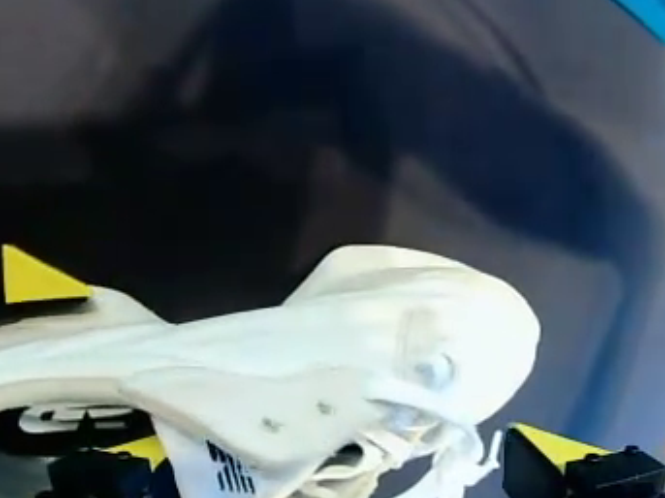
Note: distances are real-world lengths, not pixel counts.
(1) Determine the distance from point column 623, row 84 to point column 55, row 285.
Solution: The distance from point column 623, row 84 to point column 55, row 285 is 18.3 inches.
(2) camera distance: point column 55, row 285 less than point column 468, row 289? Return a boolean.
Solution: True
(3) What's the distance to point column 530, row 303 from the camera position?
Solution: From the viewpoint of this photo, point column 530, row 303 is 10.6 inches away.
